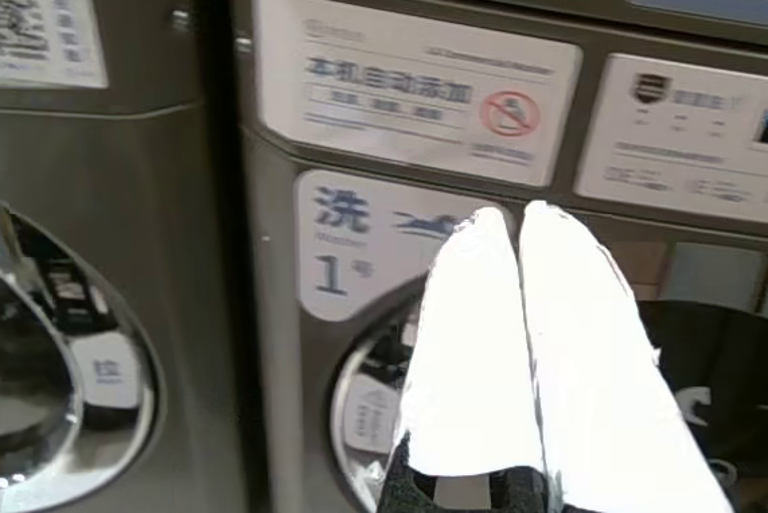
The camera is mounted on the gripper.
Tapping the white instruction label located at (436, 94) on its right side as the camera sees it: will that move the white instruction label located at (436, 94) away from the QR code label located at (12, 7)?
no
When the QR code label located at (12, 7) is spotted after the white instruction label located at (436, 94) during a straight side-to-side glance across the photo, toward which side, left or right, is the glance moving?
left
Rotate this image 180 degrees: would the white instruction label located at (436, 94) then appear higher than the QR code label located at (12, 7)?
yes
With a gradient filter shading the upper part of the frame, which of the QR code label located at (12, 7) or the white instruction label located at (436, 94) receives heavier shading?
the QR code label
